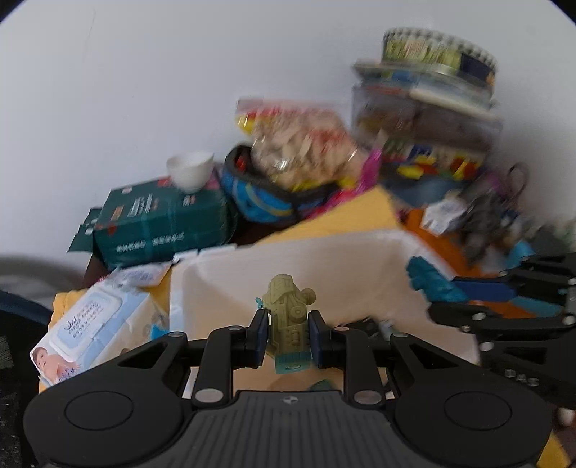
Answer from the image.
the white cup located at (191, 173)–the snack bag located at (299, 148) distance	21 cm.
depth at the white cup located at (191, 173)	46 cm.
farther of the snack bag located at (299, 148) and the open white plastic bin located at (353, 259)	The snack bag.
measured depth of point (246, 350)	10 cm.
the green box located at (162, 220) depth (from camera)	44 cm.
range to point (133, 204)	47 cm.
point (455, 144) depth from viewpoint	48 cm.
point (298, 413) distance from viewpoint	5 cm.
